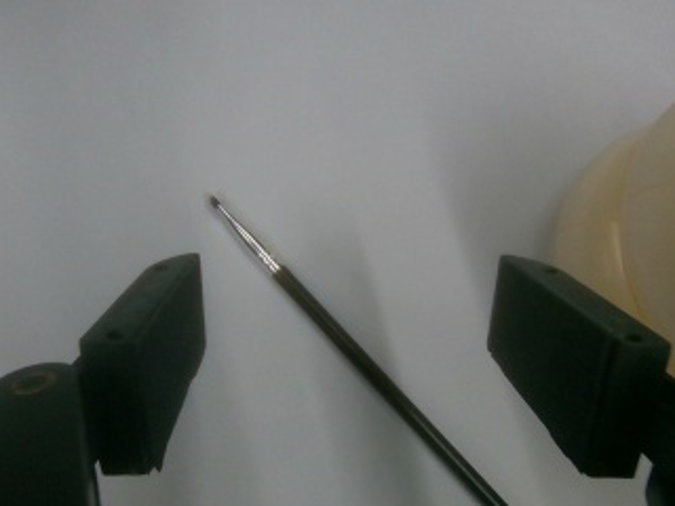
How far away does the surface at (414,131) sit from the point where this was shot?
Answer: 17.9 cm.
How far does the surface at (612,412) lie from the point of view of this shot?
Answer: 7.3 cm.
From the surface at (43,388), how far is the surface at (146,448)?
Answer: 1.8 cm.
Quick one: depth of the surface at (279,456)?
Answer: 14.8 cm.
